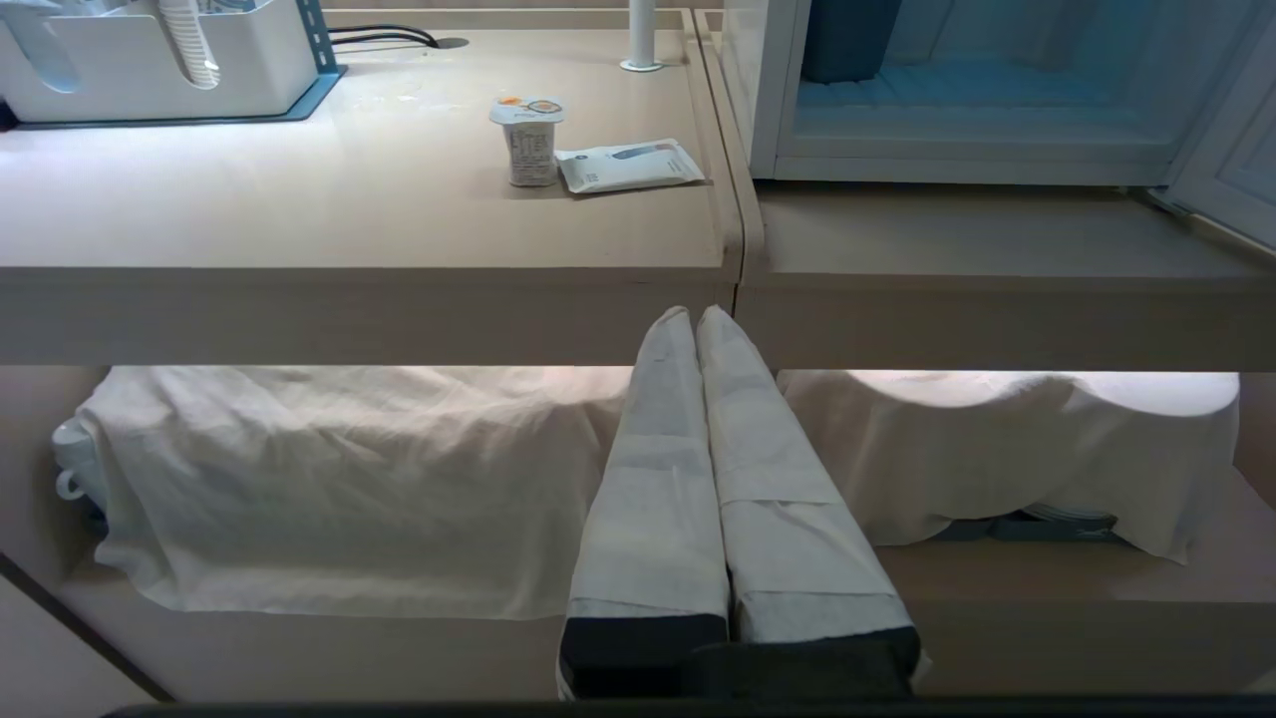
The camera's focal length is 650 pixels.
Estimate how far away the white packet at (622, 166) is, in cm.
60.5
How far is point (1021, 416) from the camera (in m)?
0.742
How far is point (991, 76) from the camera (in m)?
0.638
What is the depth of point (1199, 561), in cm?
85.2
